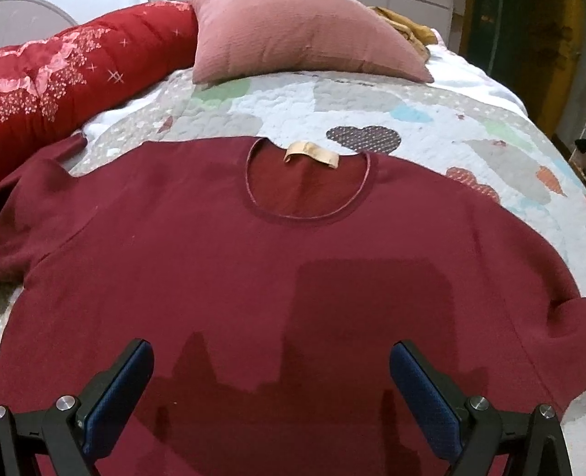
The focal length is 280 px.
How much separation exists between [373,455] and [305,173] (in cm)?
19.3

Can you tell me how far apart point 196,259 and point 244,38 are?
33.2 cm

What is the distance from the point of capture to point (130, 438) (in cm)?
9.3

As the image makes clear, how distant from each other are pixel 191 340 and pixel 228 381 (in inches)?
1.17

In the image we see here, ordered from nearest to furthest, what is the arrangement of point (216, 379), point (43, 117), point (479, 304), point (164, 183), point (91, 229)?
point (216, 379) → point (479, 304) → point (91, 229) → point (164, 183) → point (43, 117)

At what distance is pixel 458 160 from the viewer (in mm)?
251

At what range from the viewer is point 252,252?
171 millimetres

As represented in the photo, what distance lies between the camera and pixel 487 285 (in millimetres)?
152

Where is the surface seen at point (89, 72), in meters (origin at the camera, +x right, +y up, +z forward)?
(-0.313, 0.279, 0.305)

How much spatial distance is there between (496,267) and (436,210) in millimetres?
63

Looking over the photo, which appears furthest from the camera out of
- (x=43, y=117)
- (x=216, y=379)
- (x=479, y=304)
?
(x=43, y=117)

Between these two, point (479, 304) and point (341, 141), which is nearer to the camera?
point (479, 304)

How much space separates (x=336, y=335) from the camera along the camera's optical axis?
136 mm

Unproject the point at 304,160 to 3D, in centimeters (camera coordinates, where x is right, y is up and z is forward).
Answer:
(1.0, 6.3, 22.5)

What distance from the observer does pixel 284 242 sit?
0.575 feet

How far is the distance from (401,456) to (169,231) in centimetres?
19.3

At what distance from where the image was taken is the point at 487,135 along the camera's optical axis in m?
0.302

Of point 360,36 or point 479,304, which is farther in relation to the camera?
point 360,36

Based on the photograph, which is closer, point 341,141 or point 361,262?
point 361,262

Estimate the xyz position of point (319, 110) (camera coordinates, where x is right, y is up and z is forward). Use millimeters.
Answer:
(34, 154, 315)

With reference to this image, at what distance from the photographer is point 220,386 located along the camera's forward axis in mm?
117

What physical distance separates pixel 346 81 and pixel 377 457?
427 mm

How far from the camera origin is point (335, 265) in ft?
0.538
